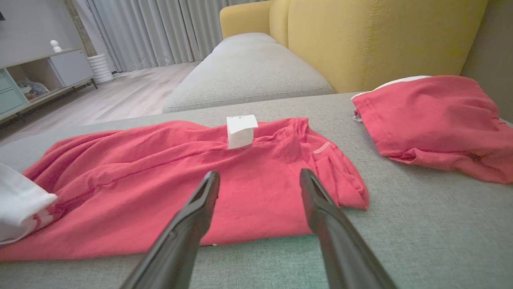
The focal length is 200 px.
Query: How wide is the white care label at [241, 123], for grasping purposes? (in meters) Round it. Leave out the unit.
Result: 0.02
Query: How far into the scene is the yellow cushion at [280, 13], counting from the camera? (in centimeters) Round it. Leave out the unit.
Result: 148
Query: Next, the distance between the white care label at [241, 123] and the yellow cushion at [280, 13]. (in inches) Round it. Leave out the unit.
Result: 67
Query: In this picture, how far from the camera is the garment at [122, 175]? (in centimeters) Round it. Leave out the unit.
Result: 19
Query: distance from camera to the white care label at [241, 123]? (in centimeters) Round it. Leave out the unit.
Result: 18
